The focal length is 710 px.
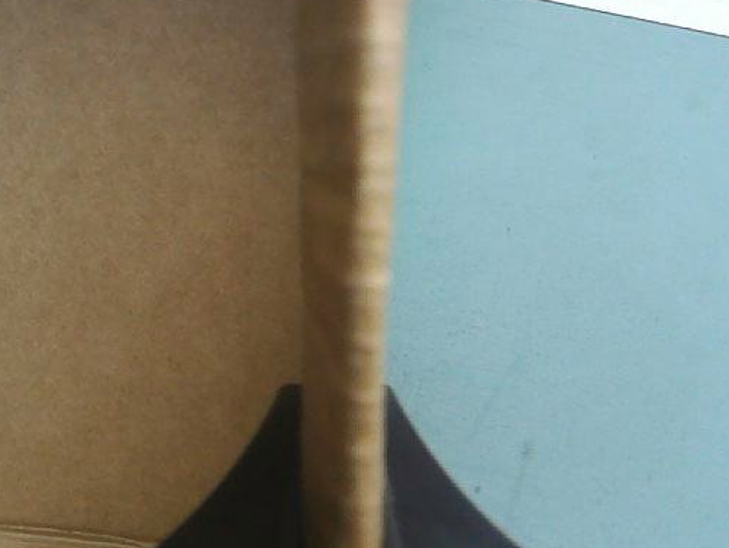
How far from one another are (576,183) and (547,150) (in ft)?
0.109

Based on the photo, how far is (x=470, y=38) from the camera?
57.0cm

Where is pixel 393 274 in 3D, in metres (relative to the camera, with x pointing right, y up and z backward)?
(0.019, 0.000, -0.479)

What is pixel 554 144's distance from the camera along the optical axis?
20.70 inches

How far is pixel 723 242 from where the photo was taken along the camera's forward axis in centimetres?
49.5

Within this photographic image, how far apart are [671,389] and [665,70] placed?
25.3cm

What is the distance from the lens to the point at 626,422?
17.34 inches

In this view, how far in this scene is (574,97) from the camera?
54.5 centimetres

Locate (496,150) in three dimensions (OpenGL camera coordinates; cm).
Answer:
(9.5, 9.0, -52.3)

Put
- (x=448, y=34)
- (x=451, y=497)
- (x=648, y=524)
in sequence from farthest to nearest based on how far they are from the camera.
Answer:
(x=448, y=34) → (x=648, y=524) → (x=451, y=497)

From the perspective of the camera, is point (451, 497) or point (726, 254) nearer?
point (451, 497)

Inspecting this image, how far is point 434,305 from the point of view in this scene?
469 mm

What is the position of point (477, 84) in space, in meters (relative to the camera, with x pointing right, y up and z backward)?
(0.086, 0.145, -0.549)

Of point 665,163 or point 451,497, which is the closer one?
point 451,497

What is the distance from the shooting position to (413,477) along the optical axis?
90 millimetres

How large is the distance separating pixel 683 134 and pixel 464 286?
206mm

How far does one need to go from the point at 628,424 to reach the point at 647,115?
23.4 centimetres

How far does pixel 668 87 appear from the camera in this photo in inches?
21.70

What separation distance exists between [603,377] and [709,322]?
3.17 inches

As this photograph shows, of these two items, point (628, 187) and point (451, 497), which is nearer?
point (451, 497)

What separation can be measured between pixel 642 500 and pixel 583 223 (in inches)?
7.06

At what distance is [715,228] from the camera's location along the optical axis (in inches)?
19.68

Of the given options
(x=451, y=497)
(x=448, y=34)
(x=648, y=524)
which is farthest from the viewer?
(x=448, y=34)
